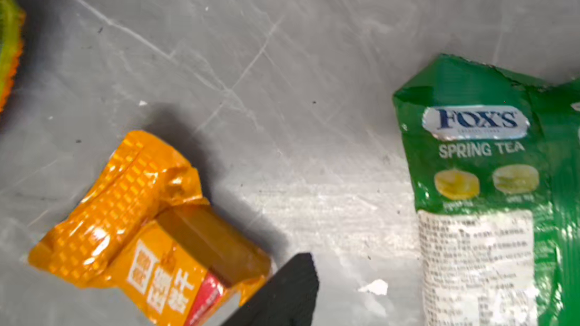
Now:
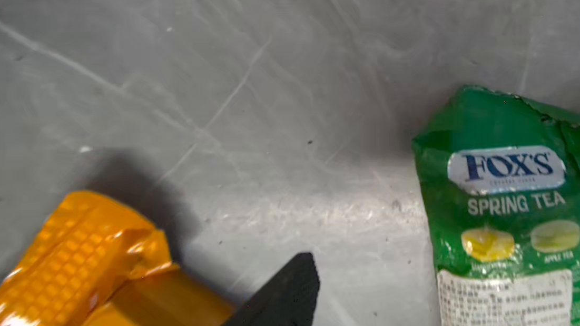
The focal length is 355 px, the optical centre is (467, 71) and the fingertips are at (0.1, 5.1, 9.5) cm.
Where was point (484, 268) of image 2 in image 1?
[454, 205]
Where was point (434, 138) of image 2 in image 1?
[411, 95]
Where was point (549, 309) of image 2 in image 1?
[513, 247]
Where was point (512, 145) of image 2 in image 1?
[482, 103]
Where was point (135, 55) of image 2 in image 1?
[181, 29]
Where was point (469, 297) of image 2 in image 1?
[441, 232]
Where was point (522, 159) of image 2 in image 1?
[490, 115]
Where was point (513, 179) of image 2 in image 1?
[480, 129]
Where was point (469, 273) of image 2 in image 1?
[441, 211]
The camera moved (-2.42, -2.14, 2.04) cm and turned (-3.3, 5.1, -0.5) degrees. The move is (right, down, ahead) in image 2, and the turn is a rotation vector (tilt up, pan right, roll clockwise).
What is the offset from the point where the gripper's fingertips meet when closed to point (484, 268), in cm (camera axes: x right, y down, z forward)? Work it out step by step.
Same point in image 1: (454, 205)
Lens distortion: small
With the camera's turn undone = (454, 205) rotated by (3.3, -5.1, 0.5) degrees = (422, 183)
Disparity in y = 183 − 268 = -85 px
Pixels from centre = 183 − 71 = 112 px
Depth = (focal length × move down − pixels from centre × move ahead) / disparity = (355 × (-2.14) − 112 × 2.04) / (-85) = (-759.7 − 228.48) / (-85) = -988.18 / (-85) = 11.6 cm
Right of the camera ≈ 0.6 cm
Down from the camera ≈ 6.0 cm
Offset = (right, down, depth) − fingertips = (0.6, 6.0, 11.6) − (0.1, 5.1, 9.5) = (0.5, 0.9, 2.1) cm
Would the fingertips close on that exact spot? maybe
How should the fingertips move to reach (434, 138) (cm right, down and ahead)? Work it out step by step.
Same point in image 1: (411, 95)
Lens distortion: small
With the camera's turn undone = (411, 95) rotated by (3.3, -5.1, 0.5) degrees = (378, 74)
Disparity in y = 74 − 138 = -64 px
Pixels from centre = 74 − 71 = 3 px
Depth = (focal length × move down − pixels from centre × move ahead) / disparity = (355 × (-2.14) − 3 × 2.04) / (-64) = (-759.7 − 6.12) / (-64) = -765.82 / (-64) = 12.0 cm
Right of the camera ≈ -1.1 cm
Down from the camera ≈ 2.1 cm
Offset = (right, down, depth) − fingertips = (-1.1, 2.1, 12.0) − (0.1, 5.1, 9.5) = (-1.2, -3.0, 2.5) cm
Would the fingertips close on that exact spot? no
